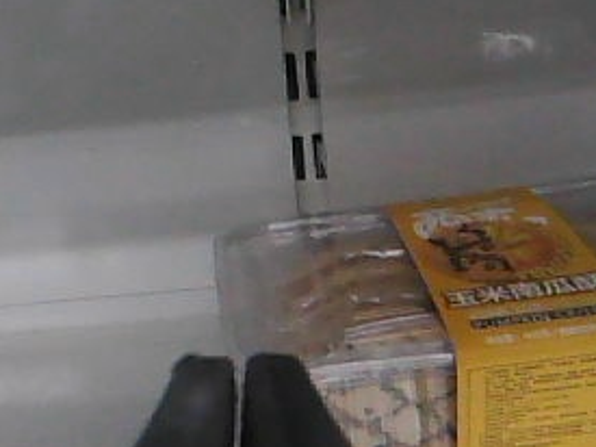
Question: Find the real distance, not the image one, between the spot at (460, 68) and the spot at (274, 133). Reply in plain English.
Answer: The spot at (460, 68) and the spot at (274, 133) are 11.3 cm apart.

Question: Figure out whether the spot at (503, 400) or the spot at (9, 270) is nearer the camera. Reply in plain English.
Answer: Of the two, the spot at (9, 270) and the spot at (503, 400), the one nearest the camera is the spot at (503, 400).

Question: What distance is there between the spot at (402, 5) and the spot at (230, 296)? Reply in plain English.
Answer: The segment joining the spot at (402, 5) and the spot at (230, 296) has a length of 20.0 cm.

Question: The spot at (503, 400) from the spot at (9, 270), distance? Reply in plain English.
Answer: The vector from the spot at (503, 400) to the spot at (9, 270) has a length of 33.7 cm.

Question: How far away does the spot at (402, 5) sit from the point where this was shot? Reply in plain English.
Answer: The distance between the lens and the spot at (402, 5) is 59.3 cm.

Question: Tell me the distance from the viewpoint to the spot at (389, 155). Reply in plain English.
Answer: The distance from the camera to the spot at (389, 155) comes out to 62.8 cm.

